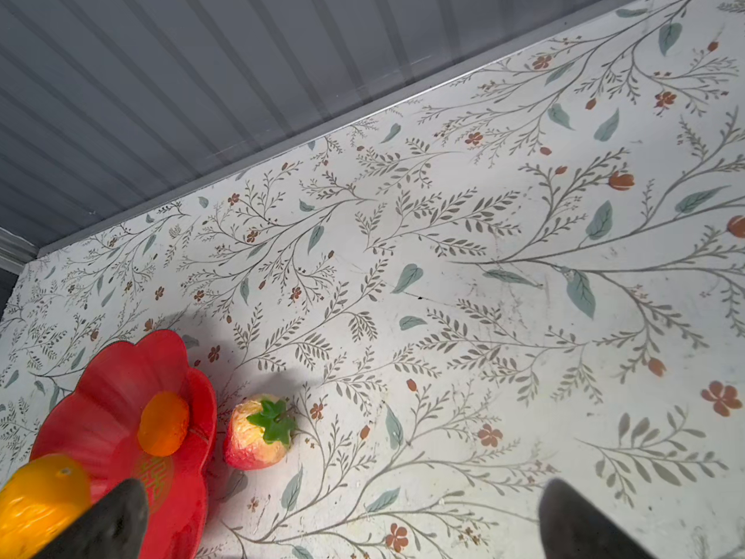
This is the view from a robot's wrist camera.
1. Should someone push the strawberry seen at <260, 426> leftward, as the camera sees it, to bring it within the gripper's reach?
No
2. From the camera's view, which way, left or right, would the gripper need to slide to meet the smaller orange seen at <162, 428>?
Left
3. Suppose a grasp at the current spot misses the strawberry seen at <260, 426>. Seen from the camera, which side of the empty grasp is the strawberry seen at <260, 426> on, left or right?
Left
